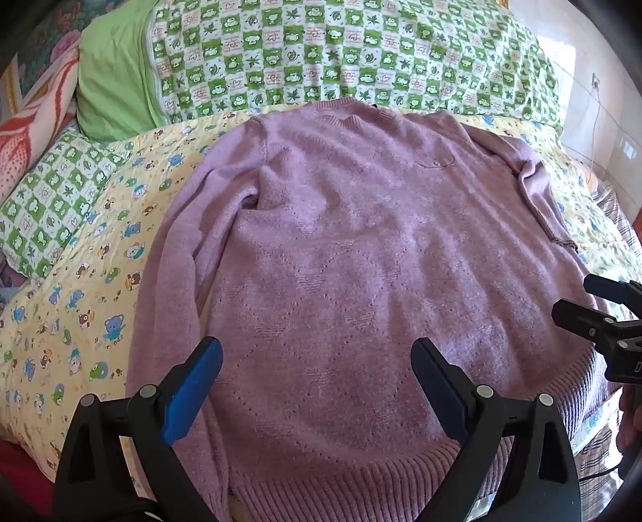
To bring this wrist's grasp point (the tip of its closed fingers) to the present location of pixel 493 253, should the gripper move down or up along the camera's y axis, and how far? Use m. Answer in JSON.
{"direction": "up", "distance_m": 0.056}

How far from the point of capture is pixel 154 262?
0.23 meters

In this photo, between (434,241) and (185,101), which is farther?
(185,101)

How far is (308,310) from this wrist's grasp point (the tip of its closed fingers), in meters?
0.08

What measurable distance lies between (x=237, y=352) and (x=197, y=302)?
0.07 m

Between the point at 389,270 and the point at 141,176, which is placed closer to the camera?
the point at 389,270

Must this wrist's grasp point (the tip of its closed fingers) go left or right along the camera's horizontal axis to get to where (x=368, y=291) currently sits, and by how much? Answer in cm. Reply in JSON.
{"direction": "right", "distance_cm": 4.8}

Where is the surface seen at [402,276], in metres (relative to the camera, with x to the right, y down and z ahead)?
(0.086, 0.007, 0.238)

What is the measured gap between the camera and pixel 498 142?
370 mm

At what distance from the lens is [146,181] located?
1.257ft

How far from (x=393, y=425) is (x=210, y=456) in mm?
139

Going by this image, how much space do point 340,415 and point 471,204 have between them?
31.9cm

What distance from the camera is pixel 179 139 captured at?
0.44m

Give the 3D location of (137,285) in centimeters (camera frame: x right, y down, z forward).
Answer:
(-23.5, 2.0, 26.2)

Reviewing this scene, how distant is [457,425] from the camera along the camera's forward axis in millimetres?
60

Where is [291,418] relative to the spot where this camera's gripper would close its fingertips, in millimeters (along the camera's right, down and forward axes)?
(-18, 76, 30)

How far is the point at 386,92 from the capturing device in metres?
0.47

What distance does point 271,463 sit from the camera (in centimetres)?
13.7

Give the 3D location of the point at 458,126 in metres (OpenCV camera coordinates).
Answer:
(0.292, -0.297, 0.387)

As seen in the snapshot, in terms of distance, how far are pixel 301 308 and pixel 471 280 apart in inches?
7.36

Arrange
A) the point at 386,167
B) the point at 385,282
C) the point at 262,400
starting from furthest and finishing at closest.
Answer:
the point at 386,167 > the point at 385,282 > the point at 262,400

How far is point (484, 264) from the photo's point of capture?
0.794ft

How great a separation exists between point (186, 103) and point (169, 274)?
493mm

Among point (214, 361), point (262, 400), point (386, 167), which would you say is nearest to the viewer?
point (214, 361)

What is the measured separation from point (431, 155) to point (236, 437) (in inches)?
17.87

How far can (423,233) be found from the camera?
27.7 centimetres

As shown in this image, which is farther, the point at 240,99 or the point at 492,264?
the point at 240,99
